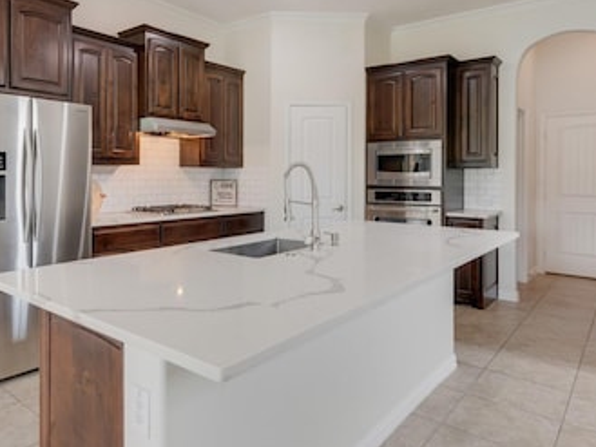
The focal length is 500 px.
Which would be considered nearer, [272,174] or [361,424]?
[361,424]

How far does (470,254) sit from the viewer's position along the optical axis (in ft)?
8.09

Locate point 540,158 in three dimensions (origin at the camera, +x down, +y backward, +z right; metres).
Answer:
(-0.86, -6.71, 2.94)

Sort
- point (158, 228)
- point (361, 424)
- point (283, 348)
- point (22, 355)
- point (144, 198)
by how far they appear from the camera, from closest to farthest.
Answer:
point (283, 348), point (361, 424), point (22, 355), point (158, 228), point (144, 198)

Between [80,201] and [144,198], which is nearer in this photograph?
[80,201]

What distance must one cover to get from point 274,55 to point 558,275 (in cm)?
438

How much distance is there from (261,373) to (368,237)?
1366 millimetres

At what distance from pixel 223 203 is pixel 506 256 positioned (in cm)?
287

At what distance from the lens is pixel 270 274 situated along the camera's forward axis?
6.09 ft

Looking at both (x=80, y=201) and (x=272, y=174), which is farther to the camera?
(x=272, y=174)

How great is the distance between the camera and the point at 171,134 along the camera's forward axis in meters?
4.55

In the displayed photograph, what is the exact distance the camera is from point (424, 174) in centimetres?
510

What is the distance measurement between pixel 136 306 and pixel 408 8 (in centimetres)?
461

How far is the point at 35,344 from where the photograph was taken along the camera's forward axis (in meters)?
2.93

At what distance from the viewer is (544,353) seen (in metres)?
3.87

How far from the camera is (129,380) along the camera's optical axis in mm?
1357

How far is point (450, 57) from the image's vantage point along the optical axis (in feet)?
16.3

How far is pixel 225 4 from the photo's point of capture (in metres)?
4.62

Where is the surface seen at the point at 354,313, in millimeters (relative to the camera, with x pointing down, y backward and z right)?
(242, -1446, 141)

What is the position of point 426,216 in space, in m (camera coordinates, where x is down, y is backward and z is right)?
(-0.10, -5.06, 1.19)

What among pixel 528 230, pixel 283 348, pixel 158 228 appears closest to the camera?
pixel 283 348

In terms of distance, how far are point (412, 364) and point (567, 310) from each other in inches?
112

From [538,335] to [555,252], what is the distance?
9.32 feet
